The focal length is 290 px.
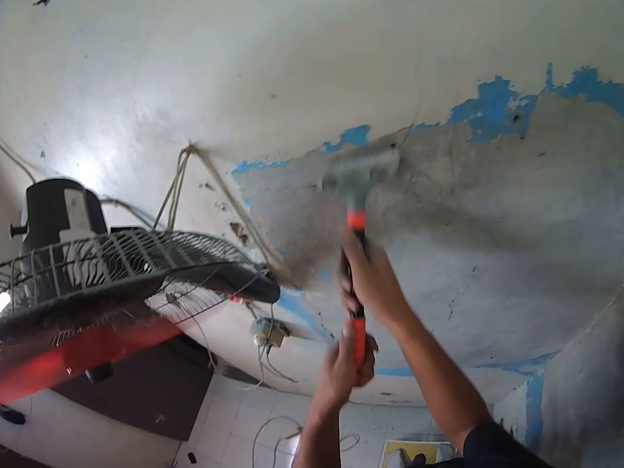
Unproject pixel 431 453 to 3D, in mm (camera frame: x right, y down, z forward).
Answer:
(626, 1143, 1046)

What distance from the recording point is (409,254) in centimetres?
44.6

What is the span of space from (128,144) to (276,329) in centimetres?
61.0

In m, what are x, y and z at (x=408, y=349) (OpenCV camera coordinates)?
(0.122, 0.145, 0.322)

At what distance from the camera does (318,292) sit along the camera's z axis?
1.966ft

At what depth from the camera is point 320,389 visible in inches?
13.68

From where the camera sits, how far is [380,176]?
31.9 cm

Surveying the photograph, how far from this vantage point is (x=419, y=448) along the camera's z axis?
44.14 inches

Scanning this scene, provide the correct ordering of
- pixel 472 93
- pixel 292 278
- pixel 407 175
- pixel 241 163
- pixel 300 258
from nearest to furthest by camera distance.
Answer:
pixel 472 93, pixel 407 175, pixel 241 163, pixel 300 258, pixel 292 278

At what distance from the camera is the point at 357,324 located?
354 mm

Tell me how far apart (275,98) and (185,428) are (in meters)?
2.73

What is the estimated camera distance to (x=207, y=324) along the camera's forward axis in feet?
3.62

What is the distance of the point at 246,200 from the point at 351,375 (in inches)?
11.85

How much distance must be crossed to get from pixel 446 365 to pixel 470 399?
2.81 inches

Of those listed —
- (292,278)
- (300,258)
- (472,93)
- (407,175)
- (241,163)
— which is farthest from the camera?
(292,278)

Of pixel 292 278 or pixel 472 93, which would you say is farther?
pixel 292 278

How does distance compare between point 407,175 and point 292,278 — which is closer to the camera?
point 407,175

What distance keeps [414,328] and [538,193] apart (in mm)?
250

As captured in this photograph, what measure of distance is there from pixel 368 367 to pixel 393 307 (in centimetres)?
11.5

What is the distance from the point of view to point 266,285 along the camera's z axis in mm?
572

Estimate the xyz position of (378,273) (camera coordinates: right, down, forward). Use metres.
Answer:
(0.077, 0.045, 0.322)

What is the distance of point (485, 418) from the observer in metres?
0.28
